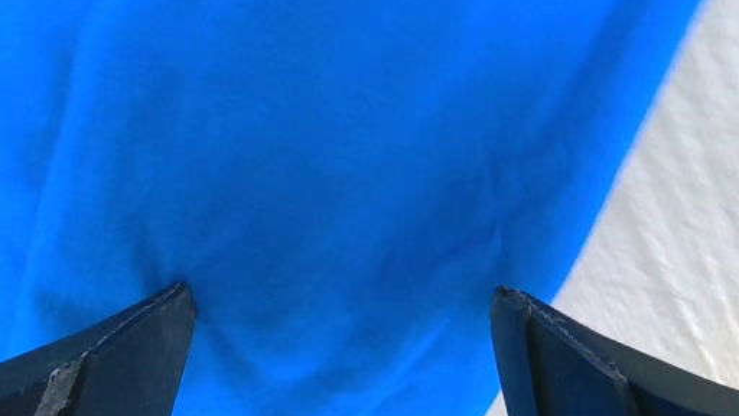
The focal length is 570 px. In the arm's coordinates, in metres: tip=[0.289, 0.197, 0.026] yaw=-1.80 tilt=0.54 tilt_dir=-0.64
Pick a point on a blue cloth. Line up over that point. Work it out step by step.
Blue cloth: at (344, 111)
Where the gripper would land: (336, 298)
Offset right in the image ≈ 0.003 m
Offset up in the image ≈ 0.048 m
Image right, in the arm's axes = (cos(yaw), sin(yaw)) = (cos(-1.80), sin(-1.80)) = (-0.227, -0.974)
Image up, in the arm's axes = (-sin(yaw), cos(yaw)) = (0.974, -0.227)
Move = offset right · image right + offset up · image up = 0.003 · (-0.227, -0.974) + 0.048 · (0.974, -0.227) = (0.046, -0.014) m
Goal = tip + move = (0.289, 0.197) + (0.046, -0.014) = (0.335, 0.183) m
Distance to move = √(0.046² + (-0.014)²) = 0.048 m
Lined up to begin with (within 0.02 m)? 0.048 ≥ 0.02, so no
